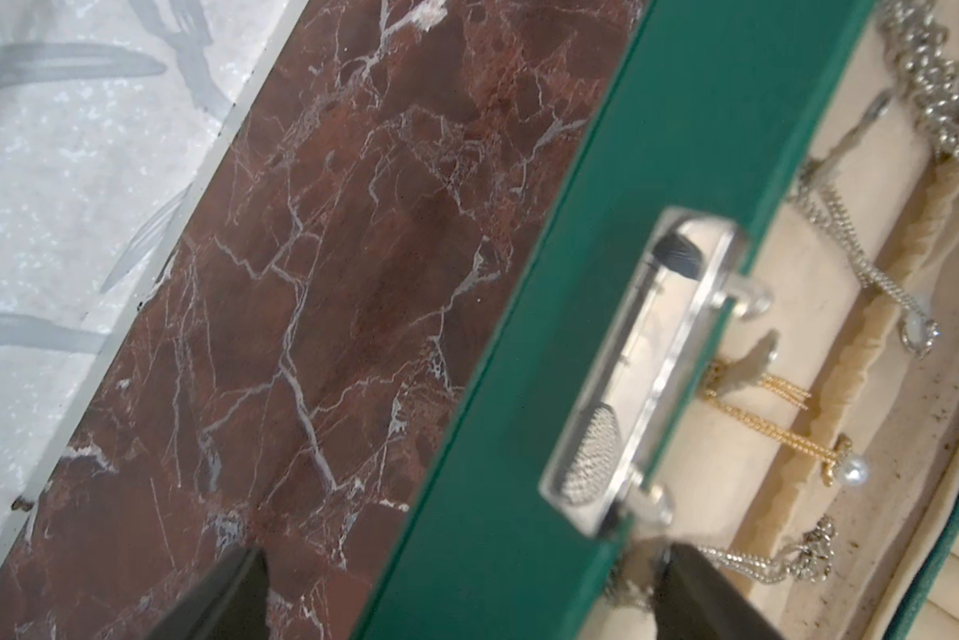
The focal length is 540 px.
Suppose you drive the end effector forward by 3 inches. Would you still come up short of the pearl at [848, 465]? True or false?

False

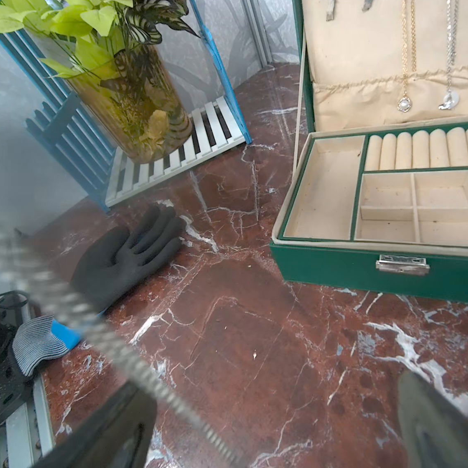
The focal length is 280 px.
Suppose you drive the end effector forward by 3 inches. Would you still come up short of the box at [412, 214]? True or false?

True

